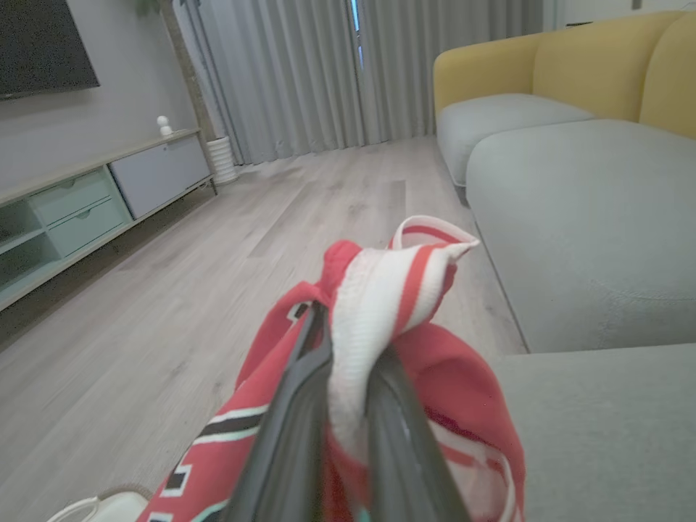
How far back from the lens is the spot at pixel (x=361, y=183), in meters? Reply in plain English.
The spot at pixel (x=361, y=183) lies at roughly 2.326 meters from the camera.
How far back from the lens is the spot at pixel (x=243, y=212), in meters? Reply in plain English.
The spot at pixel (x=243, y=212) lies at roughly 2.225 meters from the camera.
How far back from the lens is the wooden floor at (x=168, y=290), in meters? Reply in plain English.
The wooden floor at (x=168, y=290) lies at roughly 1.474 meters from the camera.
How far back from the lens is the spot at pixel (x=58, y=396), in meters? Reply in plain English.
The spot at pixel (x=58, y=396) lies at roughly 0.988 meters from the camera.
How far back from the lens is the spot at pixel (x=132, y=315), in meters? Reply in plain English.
The spot at pixel (x=132, y=315) lies at roughly 1.329 meters from the camera.
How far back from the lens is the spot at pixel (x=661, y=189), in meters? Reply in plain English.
The spot at pixel (x=661, y=189) lies at roughly 0.646 meters from the camera.
